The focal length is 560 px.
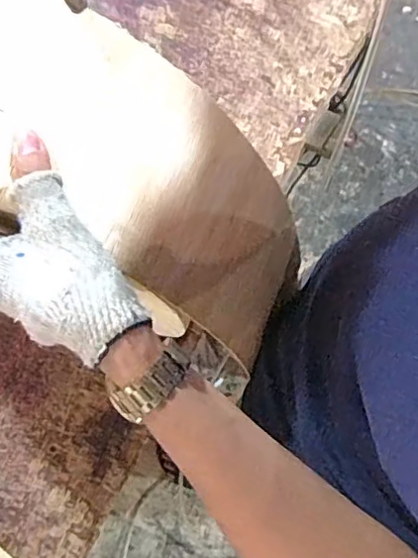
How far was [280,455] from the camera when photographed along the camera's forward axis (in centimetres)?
34.7

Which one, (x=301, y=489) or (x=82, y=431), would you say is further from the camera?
(x=82, y=431)

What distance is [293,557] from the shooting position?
32.2 centimetres

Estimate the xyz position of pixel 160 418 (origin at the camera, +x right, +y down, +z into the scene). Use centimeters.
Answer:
(-2.7, 7.8, 31.4)

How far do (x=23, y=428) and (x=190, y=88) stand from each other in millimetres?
405

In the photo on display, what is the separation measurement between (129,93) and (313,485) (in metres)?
0.269

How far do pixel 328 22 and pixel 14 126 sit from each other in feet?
1.782

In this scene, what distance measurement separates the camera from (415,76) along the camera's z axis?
60.79 inches

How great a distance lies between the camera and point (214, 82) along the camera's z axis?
71.2 cm

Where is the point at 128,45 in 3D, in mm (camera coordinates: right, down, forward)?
(-53, -152, 361)

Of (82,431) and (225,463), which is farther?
(82,431)

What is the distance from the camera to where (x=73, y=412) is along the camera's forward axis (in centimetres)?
60.9

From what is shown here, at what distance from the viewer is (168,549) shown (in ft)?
4.121

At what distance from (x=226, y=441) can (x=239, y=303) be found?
16.6cm

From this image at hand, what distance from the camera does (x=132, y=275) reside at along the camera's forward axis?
0.370m

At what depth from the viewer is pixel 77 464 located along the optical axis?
0.592 m

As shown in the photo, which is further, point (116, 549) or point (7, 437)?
point (116, 549)

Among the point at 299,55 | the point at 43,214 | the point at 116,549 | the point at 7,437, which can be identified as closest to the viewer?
the point at 43,214

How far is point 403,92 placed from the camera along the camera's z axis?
152.2cm

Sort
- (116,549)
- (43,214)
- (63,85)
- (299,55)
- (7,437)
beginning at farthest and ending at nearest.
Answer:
(116,549)
(299,55)
(7,437)
(63,85)
(43,214)

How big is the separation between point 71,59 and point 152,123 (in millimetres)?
64

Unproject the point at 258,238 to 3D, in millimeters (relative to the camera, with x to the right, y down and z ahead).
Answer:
(40, -34, 468)

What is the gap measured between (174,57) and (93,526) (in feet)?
1.840
